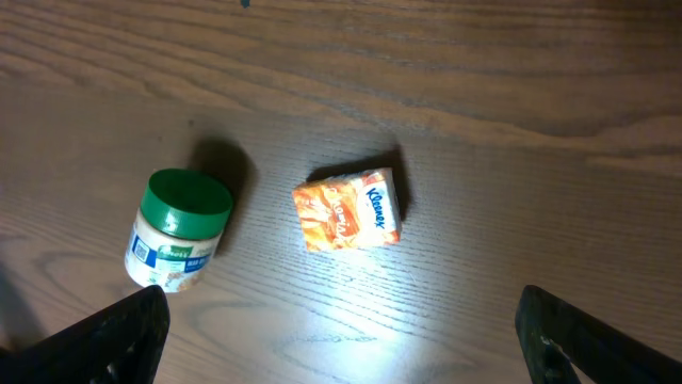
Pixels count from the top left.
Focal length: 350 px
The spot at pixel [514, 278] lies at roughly 257 millimeters from the camera.
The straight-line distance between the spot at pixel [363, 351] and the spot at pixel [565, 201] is 206 millimeters.
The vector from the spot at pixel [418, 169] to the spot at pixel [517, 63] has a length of 93 millimeters.
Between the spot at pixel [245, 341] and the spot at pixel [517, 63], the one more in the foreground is the spot at pixel [517, 63].
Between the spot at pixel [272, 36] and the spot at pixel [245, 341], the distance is 287 millimeters.
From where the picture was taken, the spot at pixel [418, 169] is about 255 millimeters away.
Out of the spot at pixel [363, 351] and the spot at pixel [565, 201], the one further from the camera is the spot at pixel [363, 351].
